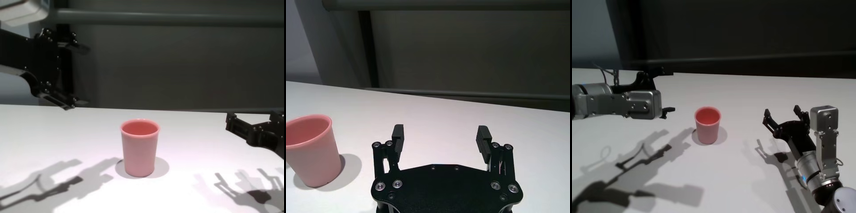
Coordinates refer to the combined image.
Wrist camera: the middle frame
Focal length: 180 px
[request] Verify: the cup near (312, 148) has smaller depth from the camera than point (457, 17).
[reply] yes
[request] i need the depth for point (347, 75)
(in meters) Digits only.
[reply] 0.796
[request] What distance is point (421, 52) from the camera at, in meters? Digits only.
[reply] 0.892
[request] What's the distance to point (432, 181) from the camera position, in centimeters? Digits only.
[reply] 10.7
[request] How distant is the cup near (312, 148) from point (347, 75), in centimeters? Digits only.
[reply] 66.1
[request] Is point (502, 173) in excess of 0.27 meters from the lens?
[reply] no
